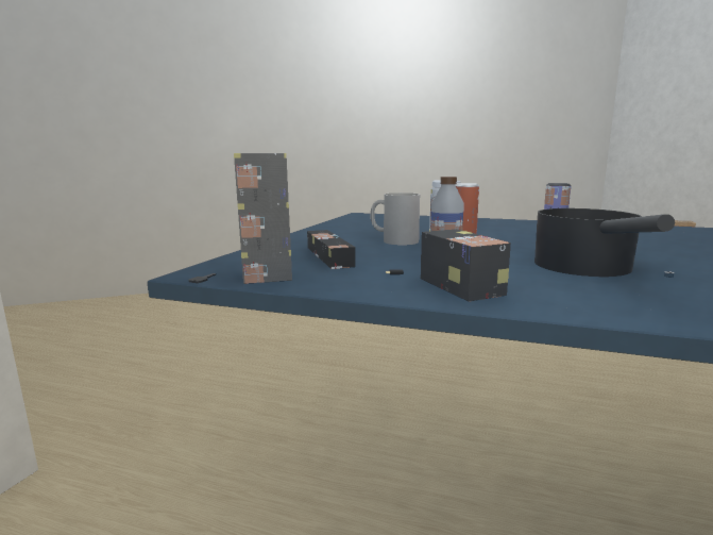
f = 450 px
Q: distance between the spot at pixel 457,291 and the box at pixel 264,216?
around 31.2cm
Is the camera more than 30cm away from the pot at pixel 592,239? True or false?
true
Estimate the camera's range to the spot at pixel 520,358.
around 200.1cm
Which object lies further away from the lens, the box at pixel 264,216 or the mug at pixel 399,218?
the mug
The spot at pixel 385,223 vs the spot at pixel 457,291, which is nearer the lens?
the spot at pixel 457,291
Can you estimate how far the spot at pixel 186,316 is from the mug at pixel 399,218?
around 195.9cm
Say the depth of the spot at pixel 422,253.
around 72.0cm
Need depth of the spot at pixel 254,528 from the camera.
around 112.0cm
